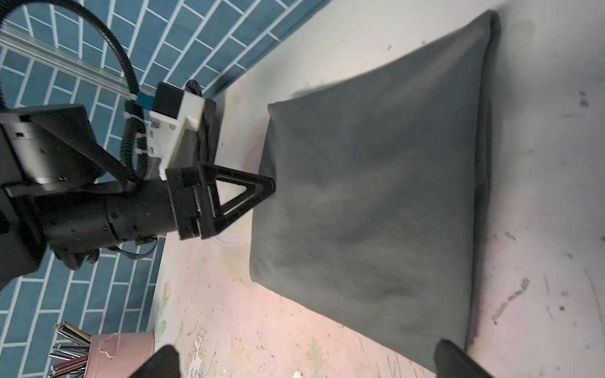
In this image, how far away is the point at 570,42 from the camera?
0.153 metres

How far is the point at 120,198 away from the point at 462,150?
0.862 ft

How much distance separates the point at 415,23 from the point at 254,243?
10.50 inches

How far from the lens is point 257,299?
31.6 centimetres

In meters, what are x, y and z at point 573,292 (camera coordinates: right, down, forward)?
(0.131, 0.047, 0.125)

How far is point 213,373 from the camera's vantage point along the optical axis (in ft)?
1.168

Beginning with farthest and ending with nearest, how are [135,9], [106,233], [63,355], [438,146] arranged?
[63,355] → [135,9] → [106,233] → [438,146]

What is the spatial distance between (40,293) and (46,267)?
5.4 centimetres

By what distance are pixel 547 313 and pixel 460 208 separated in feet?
0.213

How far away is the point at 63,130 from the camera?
0.185 meters

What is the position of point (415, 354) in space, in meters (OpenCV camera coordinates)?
(0.074, 0.101, 0.168)

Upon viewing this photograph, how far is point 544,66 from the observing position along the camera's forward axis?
15.8 cm

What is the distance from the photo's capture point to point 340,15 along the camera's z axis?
32.5 cm

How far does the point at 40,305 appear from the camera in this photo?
0.570 m

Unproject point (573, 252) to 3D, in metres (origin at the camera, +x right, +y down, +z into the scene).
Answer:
(0.133, 0.029, 0.129)

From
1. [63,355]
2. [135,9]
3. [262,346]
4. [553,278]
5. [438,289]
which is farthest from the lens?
[63,355]

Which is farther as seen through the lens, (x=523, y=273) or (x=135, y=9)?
(x=135, y=9)

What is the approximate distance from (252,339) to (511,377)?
0.831 feet

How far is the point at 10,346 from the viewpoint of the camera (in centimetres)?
53.7

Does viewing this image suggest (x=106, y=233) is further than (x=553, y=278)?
Yes

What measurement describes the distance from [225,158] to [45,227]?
0.306 m

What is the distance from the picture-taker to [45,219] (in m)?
0.203

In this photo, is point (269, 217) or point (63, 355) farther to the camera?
point (63, 355)
